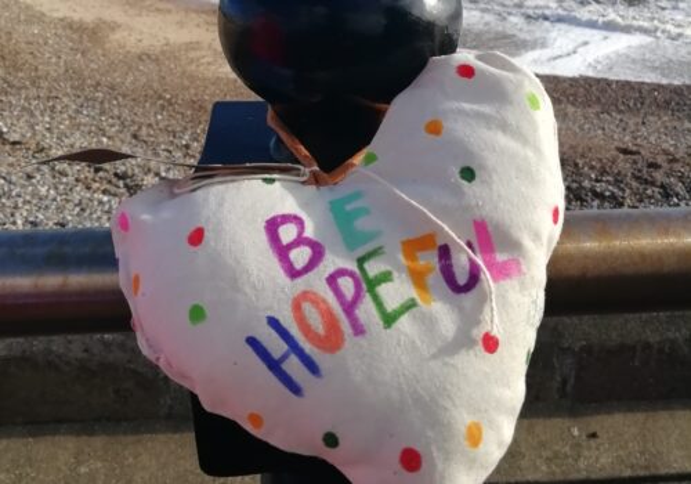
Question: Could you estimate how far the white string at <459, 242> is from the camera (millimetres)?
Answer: 667

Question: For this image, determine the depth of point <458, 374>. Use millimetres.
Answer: 655

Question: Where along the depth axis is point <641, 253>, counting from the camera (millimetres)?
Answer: 843

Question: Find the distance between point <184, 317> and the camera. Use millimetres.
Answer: 653

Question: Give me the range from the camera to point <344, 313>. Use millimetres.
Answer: 652

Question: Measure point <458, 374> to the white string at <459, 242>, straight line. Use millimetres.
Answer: 59

